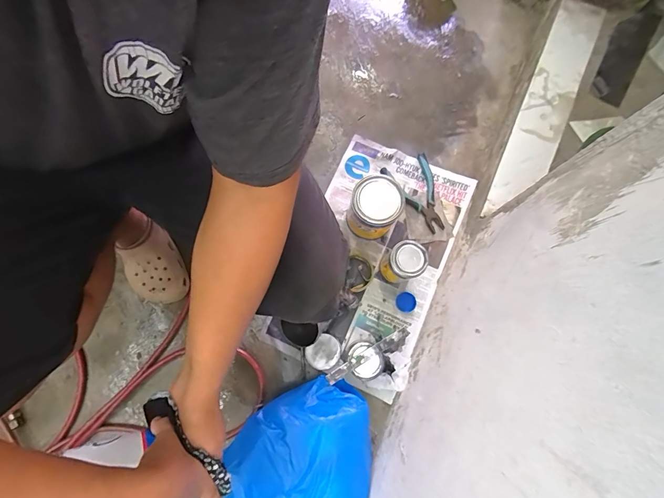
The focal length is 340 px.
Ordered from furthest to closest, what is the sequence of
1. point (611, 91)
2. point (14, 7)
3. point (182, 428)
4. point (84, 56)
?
point (611, 91) > point (182, 428) > point (84, 56) > point (14, 7)

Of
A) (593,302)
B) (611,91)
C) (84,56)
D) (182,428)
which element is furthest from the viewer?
(611,91)

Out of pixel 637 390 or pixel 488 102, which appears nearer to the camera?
pixel 637 390

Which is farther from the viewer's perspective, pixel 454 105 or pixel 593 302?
pixel 454 105

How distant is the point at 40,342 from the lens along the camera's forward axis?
36.1 cm

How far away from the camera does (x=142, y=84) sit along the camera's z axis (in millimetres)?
272

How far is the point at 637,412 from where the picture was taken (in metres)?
0.216

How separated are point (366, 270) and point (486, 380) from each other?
40.3cm

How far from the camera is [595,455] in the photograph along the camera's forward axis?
0.234 m

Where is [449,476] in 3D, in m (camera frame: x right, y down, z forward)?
(0.134, 0.260, 0.389)

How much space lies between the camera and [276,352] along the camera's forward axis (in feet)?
2.422

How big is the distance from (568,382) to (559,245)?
0.500 feet

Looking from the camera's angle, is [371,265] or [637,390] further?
[371,265]

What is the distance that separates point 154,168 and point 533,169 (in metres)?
0.700

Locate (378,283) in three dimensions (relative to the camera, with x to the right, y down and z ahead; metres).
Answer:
(0.106, 0.078, 0.774)

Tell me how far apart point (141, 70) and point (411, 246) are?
52.2 cm

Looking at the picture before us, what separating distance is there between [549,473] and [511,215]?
37.8 centimetres

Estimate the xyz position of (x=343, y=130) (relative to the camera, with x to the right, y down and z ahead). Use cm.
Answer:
(2.9, -30.3, 87.0)

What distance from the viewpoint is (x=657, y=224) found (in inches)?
10.09

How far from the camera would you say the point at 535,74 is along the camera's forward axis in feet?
2.564

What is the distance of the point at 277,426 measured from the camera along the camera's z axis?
0.591 metres

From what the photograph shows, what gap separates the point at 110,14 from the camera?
197mm

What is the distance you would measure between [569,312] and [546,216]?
159 mm
